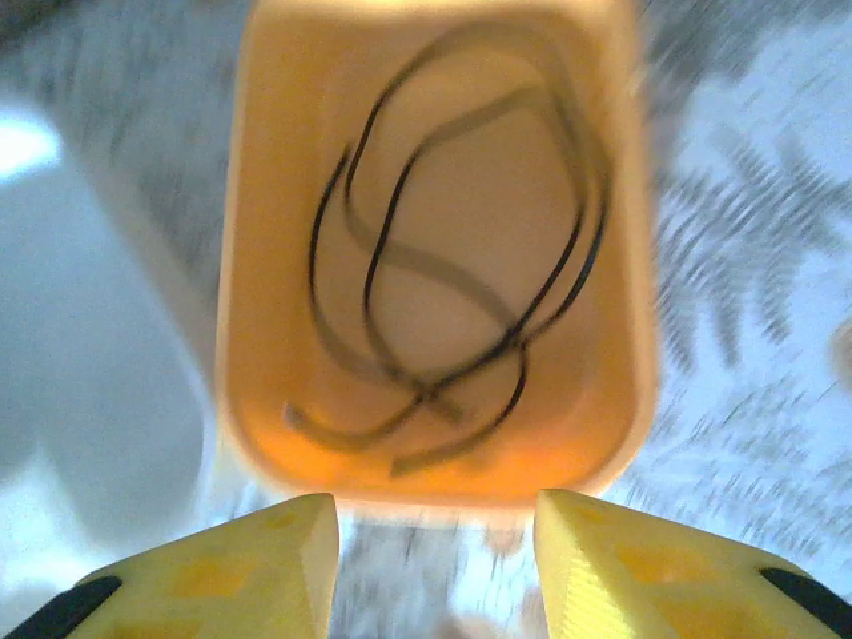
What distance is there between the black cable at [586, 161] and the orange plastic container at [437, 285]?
9.2 centimetres
